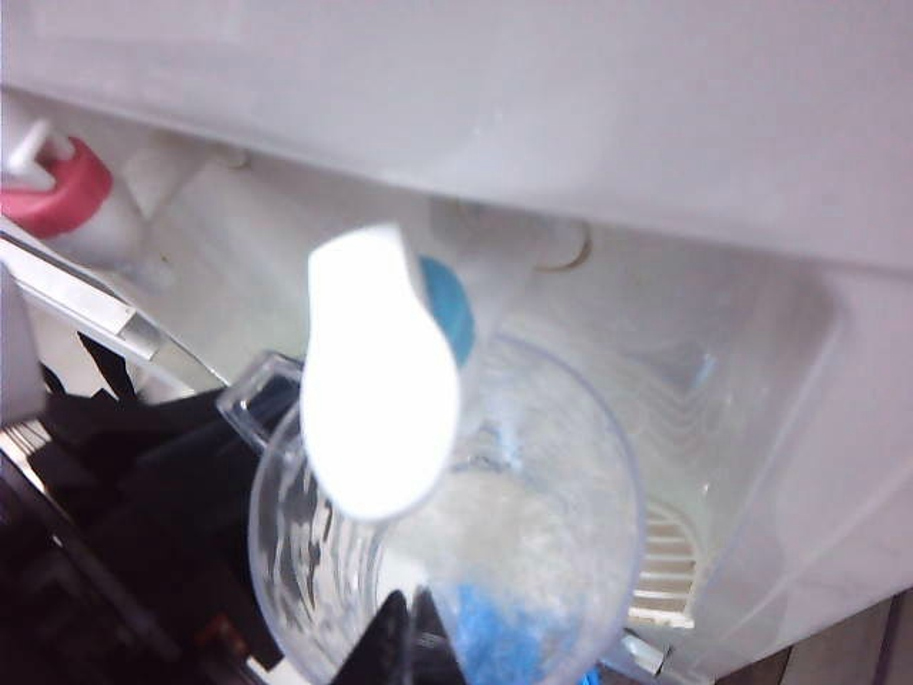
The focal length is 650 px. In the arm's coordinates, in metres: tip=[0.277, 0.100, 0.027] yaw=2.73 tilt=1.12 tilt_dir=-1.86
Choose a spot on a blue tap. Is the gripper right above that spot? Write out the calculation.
Blue tap: at (454, 306)
Going straight down, the gripper lands at: (403, 593)
Offset right in the picture ~ 0.008 m
Offset up in the picture ~ 0.046 m
Picture right, in the arm's axes = (cos(yaw), sin(yaw)) = (cos(2.73), sin(2.73)) = (-0.916, 0.400)
Picture up, in the arm's axes = (-sin(yaw), cos(yaw)) = (-0.400, -0.916)
Move = offset right * picture right + offset up * picture up = 0.008 * (-0.916, 0.400) + 0.046 * (-0.400, -0.916) = (-0.026, -0.039) m
Goal = tip + move = (0.277, 0.100) + (-0.026, -0.039) = (0.251, 0.061) m
Distance to move = sqrt((-0.026)**2 + (-0.039)**2) = 0.047 m
Lined up (within 0.02 m)? 0.047 >= 0.02, so no
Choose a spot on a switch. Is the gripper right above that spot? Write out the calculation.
Switch: at (378, 374)
Going straight down, the gripper lands at: (403, 593)
Offset right in the picture ~ 0.006 m (measured in the arm's xy plane; from this camera angle, the point appears left of the landing spot)
Offset up in the picture ~ 0.020 m
Picture right, in the arm's axes = (cos(yaw), sin(yaw)) = (cos(2.73), sin(2.73)) = (-0.916, 0.400)
Picture up, in the arm's axes = (-sin(yaw), cos(yaw)) = (-0.400, -0.916)
Move = offset right * picture right + offset up * picture up = 0.006 * (-0.916, 0.400) + 0.020 * (-0.400, -0.916) = (-0.013, -0.016) m
Goal = tip + move = (0.277, 0.100) + (-0.013, -0.016) = (0.264, 0.084) m
Distance to move = sqrt((-0.013)**2 + (-0.016)**2) = 0.021 m
Lined up (within 0.02 m)? 0.021 >= 0.02, so no
